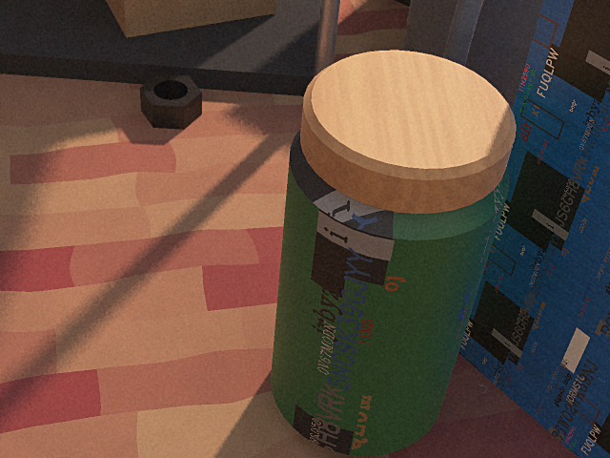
Input: Order the nut at (171, 101) and the jar at (384, 244) by distance to the camera: which is closest?
Output: the jar
Input: Estimate the camera's range to pixel (463, 47). A rough figure will do.
Output: 0.37 meters
Input: how far away is pixel (540, 265) from the camera in this shot
A rough figure will do.
Output: 0.29 meters
Input: Quick check: how far is the jar at (384, 244) from the nut at (171, 101)? A rough figure will do.
Output: 0.22 meters
Input: I'm trying to tell which is farther from the camera, pixel (191, 399) or pixel (429, 311).
Output: pixel (191, 399)
Input: Please estimate how far pixel (463, 47) lies from pixel (429, 311). A rough figure will do.
Output: 0.16 meters
Input: Depth to pixel (336, 313), please. A rough figure will do.
Output: 0.25 meters
